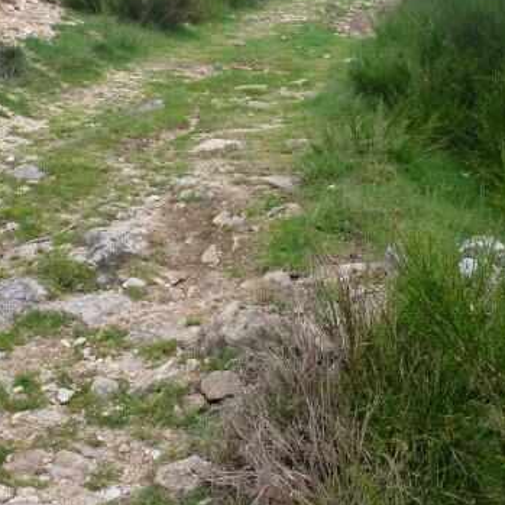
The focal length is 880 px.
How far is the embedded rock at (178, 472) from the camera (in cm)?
248.0
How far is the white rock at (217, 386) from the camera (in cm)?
284.0
